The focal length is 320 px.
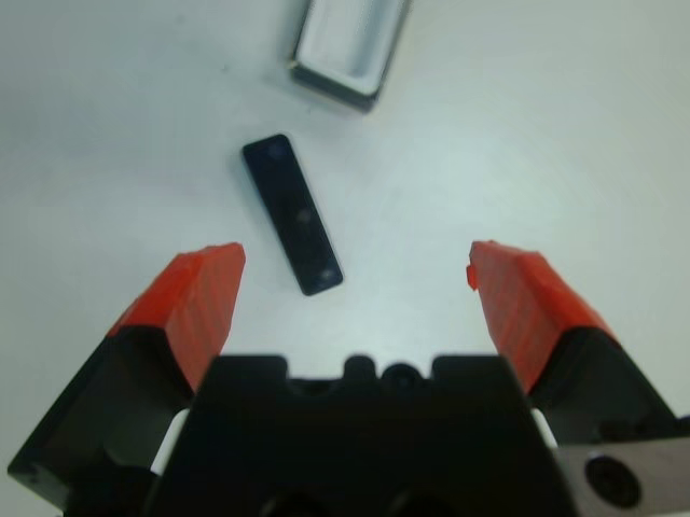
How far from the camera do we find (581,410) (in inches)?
2.89

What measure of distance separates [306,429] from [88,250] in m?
0.19

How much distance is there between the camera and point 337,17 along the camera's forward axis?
0.566 ft

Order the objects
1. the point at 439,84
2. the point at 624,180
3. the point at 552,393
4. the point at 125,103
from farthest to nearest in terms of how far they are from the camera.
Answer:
the point at 624,180, the point at 439,84, the point at 125,103, the point at 552,393

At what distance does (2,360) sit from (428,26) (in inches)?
12.10

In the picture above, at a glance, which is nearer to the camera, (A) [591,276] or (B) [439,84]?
(B) [439,84]

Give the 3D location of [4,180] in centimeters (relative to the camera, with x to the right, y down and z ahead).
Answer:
(-17.8, -5.0, 15.7)

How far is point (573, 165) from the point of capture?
21.8 centimetres

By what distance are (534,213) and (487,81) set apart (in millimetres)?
90

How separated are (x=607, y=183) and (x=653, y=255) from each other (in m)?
0.08

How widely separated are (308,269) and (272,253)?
3.0 cm

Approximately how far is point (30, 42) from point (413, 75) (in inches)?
7.74

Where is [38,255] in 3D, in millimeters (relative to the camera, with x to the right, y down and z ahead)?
(-169, -12, 168)

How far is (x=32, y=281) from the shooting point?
0.557 feet

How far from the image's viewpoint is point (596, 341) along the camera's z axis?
0.229 ft

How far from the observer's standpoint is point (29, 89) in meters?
0.15

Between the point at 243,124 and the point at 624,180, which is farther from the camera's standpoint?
the point at 624,180

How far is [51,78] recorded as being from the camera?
153 mm

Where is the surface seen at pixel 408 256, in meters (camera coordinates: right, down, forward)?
(0.034, -0.014, 0.210)

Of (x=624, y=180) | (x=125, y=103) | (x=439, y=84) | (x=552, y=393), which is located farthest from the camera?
(x=624, y=180)

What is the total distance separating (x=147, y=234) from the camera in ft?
0.58

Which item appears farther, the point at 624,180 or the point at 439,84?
the point at 624,180

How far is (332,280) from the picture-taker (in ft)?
0.60
